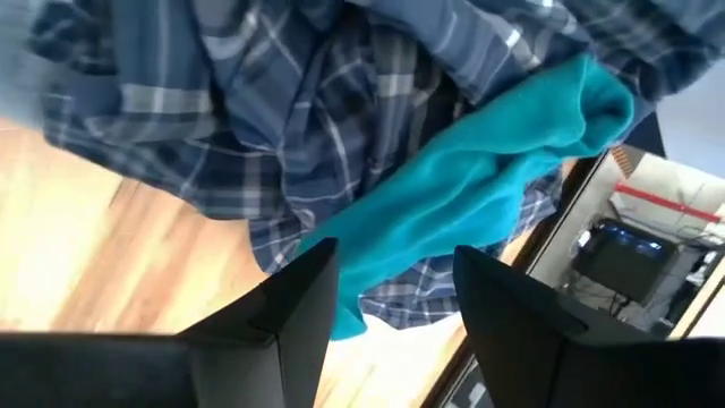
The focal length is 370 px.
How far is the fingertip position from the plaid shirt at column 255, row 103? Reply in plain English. About 61 millimetres from the plaid shirt at column 255, row 103.
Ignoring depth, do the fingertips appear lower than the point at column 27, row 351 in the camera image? No.
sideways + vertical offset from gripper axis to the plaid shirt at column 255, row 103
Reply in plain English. Move 39 millimetres left and 47 millimetres up.
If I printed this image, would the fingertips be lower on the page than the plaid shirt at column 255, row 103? Yes.
